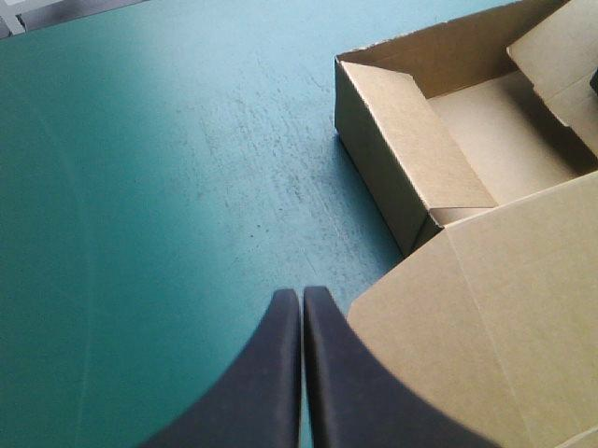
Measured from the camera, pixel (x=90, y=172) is 0.535 m away.
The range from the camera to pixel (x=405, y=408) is 0.067 m.
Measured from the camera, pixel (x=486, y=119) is 0.545 m away.
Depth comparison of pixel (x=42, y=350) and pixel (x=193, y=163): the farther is pixel (x=193, y=163).
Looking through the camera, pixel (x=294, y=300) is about 0.109 m away.
